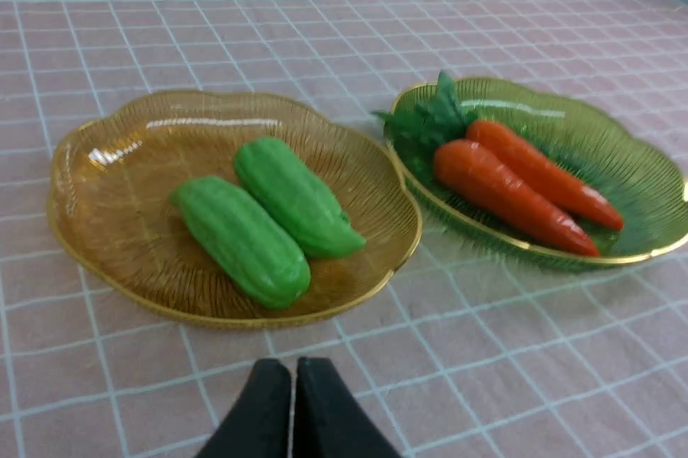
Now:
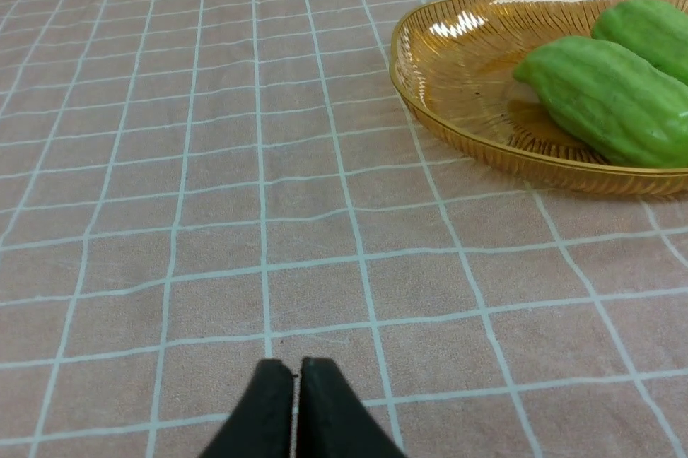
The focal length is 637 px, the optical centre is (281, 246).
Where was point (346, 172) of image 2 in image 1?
[6, 306]
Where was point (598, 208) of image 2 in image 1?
[229, 338]
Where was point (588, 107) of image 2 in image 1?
[222, 248]
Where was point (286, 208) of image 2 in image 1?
out of view
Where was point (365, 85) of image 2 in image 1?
[31, 197]
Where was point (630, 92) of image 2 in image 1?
[251, 241]
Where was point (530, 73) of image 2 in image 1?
[179, 206]
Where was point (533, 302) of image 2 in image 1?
[170, 443]
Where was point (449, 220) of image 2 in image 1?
[104, 360]
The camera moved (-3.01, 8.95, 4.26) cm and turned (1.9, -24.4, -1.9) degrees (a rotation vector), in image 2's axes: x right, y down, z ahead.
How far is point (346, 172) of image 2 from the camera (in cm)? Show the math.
In image 1: (6, 306)
Lens distortion: small
With the camera's turn undone = (6, 306) rotated by (-1.9, 24.4, 1.9) degrees = (290, 318)
Parallax in y = 318 - 172 = 146 px
Pixels from centre = 318 - 246 = 72 px
Depth = (focal length * move down - pixels from centre * move ahead) / parallax = (637 * 8.95 - 72 * 4.26) / 146 = (5701.15 - 306.72) / 146 = 5394.43 / 146 = 36.9 cm
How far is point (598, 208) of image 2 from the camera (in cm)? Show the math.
In image 1: (229, 338)
Lens distortion: small
With the camera's turn undone = (229, 338) rotated by (-1.9, 24.4, 1.9) degrees = (506, 369)
Parallax in y = 369 - 208 = 161 px
Pixels from centre = 369 - 246 = 123 px
Depth = (focal length * move down - pixels from centre * move ahead) / parallax = (637 * 8.95 - 123 * 4.26) / 161 = (5701.15 - 523.98) / 161 = 5177.17 / 161 = 32.2 cm
